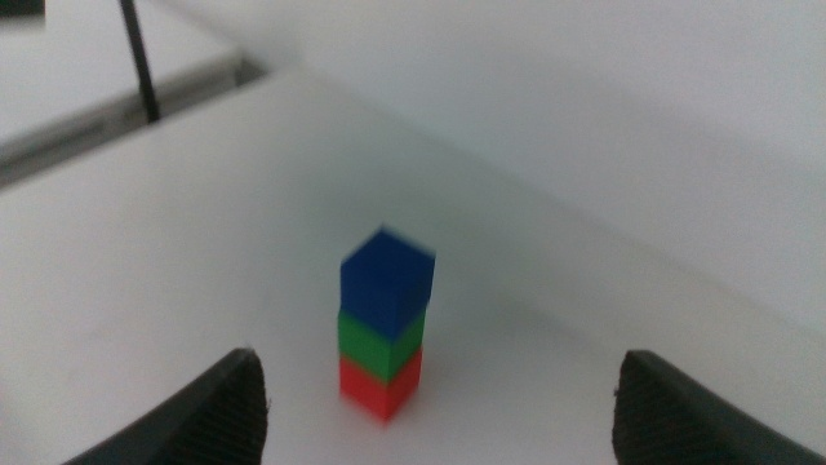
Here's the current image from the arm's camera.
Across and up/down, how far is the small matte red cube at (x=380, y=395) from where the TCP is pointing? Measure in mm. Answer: Just 32 mm to the left and 211 mm down.
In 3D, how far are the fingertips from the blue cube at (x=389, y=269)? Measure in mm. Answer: It's 294 mm.
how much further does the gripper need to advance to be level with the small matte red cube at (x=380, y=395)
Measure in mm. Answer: Around 295 mm to go.
